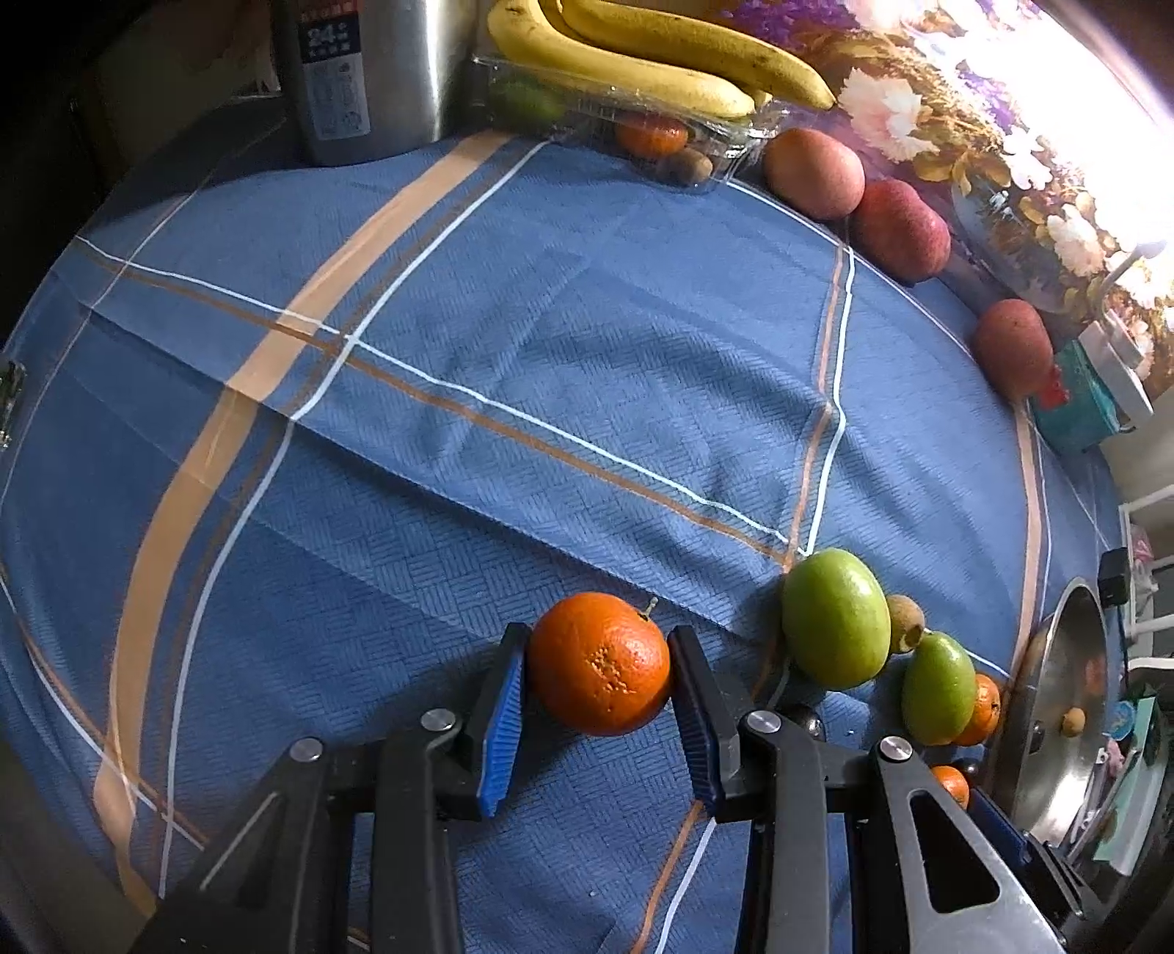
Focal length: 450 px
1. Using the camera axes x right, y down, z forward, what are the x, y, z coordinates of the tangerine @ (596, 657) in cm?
[0.1, 3.0, 9.3]
